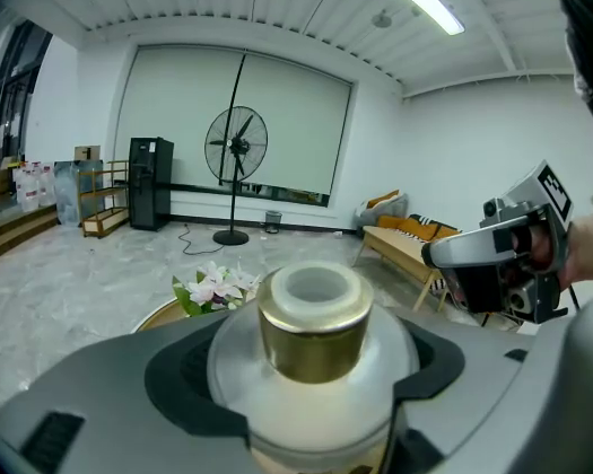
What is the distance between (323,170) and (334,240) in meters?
1.171

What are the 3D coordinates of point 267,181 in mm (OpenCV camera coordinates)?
(-453, -845, 2504)

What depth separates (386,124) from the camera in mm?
2417

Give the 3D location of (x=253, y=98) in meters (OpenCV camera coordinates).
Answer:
(-0.651, -1.966, 1.995)

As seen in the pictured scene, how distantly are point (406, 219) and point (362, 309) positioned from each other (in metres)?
2.815

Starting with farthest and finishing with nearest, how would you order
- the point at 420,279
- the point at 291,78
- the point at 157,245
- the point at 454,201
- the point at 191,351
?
the point at 291,78 > the point at 454,201 > the point at 157,245 > the point at 420,279 > the point at 191,351

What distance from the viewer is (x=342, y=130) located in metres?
2.480

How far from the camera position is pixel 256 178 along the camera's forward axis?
2453mm

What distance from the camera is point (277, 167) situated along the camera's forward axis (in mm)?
2463

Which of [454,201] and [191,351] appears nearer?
[191,351]

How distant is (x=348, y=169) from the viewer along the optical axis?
2.582 meters

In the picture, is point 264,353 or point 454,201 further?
point 454,201

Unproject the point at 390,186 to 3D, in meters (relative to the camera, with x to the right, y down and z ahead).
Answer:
(1.755, -0.934, 2.851)

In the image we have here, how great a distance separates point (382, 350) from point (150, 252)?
1962 mm

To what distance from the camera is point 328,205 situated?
2.937 meters

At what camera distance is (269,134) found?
88.58 inches

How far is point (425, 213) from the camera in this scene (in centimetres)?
218.0

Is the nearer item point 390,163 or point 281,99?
point 281,99

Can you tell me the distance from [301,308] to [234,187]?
6.410ft

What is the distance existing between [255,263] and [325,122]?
7.785 feet

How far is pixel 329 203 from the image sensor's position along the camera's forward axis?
2.918 metres

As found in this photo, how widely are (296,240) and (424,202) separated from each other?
2.042 metres

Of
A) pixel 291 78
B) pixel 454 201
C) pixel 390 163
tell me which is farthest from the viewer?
pixel 390 163
